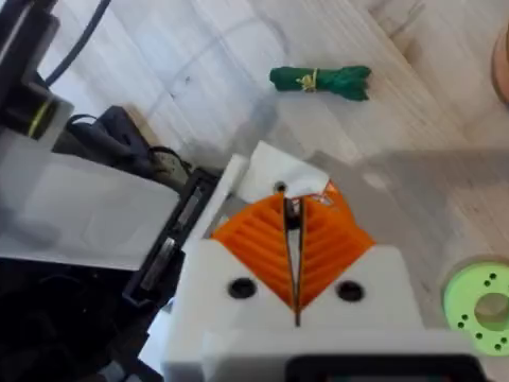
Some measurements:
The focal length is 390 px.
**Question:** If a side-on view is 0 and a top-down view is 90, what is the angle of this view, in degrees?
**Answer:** About 70 deg.

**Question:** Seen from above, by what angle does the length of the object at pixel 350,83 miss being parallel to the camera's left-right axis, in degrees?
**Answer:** About 2 deg.

